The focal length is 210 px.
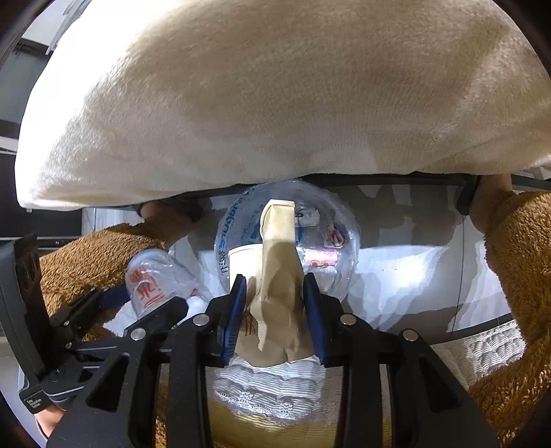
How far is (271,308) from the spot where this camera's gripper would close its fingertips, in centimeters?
3.5

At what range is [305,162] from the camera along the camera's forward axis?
0.136 meters

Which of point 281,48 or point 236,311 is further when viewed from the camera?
point 236,311

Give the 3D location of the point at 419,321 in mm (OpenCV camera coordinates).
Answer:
(346, 218, 373)

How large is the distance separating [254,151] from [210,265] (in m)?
0.489

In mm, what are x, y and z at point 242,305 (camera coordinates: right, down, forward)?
(-15, 39, 104)

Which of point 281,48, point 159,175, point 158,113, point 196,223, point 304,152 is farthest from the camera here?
point 196,223

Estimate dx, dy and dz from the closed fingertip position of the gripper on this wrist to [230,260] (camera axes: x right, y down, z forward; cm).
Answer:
(-3.1, -1.4, 2.0)

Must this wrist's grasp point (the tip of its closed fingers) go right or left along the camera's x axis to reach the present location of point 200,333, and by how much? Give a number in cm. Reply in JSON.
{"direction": "left", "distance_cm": 2.8}

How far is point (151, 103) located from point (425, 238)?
50.3cm

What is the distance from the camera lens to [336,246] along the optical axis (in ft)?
1.322

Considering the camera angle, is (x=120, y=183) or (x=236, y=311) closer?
(x=236, y=311)

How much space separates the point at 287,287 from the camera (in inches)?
3.93

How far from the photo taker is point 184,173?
0.486 ft

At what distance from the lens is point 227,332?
0.245ft

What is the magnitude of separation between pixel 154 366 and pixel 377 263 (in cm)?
44.9

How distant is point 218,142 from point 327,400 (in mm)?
335

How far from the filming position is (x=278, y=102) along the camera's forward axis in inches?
2.94

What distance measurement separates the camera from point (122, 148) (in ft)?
0.315

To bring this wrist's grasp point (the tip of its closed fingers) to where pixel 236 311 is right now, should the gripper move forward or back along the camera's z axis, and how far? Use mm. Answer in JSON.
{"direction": "back", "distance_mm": 37}

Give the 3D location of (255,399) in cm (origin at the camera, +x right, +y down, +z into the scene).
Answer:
(-2.5, 24.7, 23.3)

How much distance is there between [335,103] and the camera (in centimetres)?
7.3

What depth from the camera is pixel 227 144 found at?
0.109m

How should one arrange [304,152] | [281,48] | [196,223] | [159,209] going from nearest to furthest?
[281,48] < [304,152] < [159,209] < [196,223]

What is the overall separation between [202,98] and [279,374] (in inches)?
14.96

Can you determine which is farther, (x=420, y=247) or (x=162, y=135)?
(x=420, y=247)

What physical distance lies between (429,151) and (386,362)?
0.112 m
